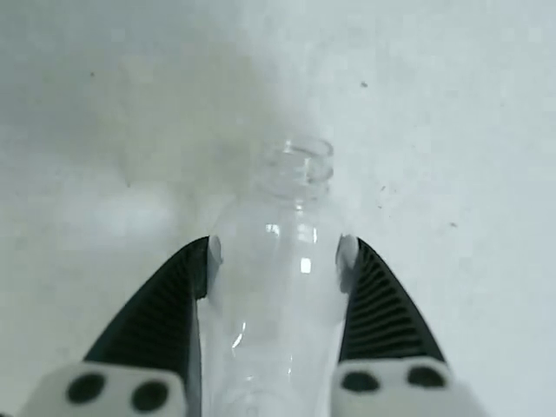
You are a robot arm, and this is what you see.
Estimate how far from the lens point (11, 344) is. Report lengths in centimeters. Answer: 16.1 cm
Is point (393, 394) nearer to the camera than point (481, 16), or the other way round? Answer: point (393, 394)
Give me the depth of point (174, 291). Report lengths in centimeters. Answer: 10.5 cm
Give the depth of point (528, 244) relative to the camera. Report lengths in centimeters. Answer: 15.5 cm
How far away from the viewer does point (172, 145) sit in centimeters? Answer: 13.1 cm
